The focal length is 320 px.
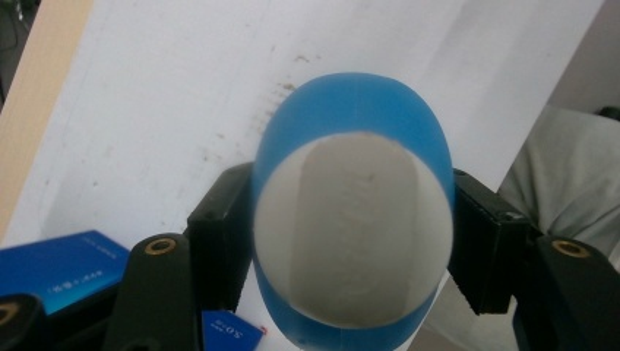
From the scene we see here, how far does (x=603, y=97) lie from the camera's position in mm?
888

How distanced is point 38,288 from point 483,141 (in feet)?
1.404

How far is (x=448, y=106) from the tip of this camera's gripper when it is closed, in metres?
0.258

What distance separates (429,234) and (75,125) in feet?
1.496

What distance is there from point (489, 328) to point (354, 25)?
1.428ft

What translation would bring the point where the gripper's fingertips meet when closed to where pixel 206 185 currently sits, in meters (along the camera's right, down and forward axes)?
(-0.128, 0.003, 0.250)

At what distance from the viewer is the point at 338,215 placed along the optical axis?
6.6 cm

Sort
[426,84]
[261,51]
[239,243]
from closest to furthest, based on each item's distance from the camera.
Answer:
[239,243] → [426,84] → [261,51]

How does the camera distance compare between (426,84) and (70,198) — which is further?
(70,198)

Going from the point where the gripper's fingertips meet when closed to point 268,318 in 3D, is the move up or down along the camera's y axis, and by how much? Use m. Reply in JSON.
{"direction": "down", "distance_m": 0.154}

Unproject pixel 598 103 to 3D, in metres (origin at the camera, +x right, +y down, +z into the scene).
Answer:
(0.814, -0.205, 0.890)

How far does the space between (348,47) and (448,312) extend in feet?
1.270

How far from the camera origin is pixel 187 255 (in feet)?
0.219

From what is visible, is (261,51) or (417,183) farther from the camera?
(261,51)

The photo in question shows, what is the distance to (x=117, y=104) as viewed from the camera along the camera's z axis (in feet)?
1.238

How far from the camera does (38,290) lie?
0.266 metres

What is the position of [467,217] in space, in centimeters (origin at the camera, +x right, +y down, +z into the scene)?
(4.0, 1.1, 8.0)

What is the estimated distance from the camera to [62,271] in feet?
0.978

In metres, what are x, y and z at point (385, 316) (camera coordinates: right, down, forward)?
(0.017, 0.031, 0.070)

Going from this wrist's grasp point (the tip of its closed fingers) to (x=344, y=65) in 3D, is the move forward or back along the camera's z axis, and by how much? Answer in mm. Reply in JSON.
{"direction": "forward", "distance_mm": 222}

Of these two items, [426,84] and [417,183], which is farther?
[426,84]

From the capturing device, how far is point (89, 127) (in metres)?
0.385

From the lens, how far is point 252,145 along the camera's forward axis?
35.4 cm

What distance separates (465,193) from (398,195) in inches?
1.06

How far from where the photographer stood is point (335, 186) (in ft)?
0.215

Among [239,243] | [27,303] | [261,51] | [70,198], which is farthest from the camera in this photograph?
[70,198]

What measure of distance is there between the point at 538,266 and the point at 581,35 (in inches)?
13.88
